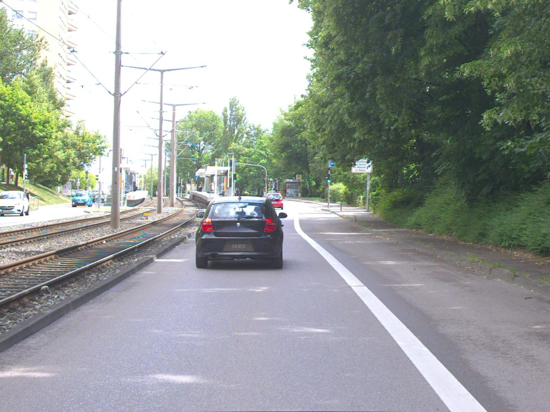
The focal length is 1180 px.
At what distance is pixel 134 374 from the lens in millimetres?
9740

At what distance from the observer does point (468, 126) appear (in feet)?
115

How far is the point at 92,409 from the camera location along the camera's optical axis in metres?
8.19

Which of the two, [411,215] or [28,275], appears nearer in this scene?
[28,275]

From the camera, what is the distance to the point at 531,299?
16.8 meters

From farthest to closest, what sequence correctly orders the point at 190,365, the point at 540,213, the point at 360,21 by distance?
the point at 360,21, the point at 540,213, the point at 190,365

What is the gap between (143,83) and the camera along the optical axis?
1889 inches

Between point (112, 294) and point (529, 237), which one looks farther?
point (529, 237)

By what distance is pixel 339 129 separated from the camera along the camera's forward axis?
46929 mm

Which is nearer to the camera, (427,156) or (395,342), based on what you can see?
(395,342)

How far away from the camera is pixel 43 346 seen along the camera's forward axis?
11.4 meters

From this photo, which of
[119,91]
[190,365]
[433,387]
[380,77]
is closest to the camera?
[433,387]

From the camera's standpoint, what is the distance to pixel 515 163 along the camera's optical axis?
30.3 metres

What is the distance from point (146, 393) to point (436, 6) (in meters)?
23.2

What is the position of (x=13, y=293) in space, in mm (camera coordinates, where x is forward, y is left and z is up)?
(17759, 3927, -1303)

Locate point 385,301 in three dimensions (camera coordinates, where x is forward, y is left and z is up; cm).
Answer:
(1638, -154, -132)

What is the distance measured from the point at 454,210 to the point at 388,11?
9975mm

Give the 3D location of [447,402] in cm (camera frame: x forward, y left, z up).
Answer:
(850, -124, -141)

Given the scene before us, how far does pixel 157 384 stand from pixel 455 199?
3134 cm

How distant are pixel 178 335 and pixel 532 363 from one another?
12.5ft

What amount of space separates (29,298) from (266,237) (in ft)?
22.1

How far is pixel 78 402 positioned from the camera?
331 inches

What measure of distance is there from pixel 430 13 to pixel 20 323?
2004 centimetres
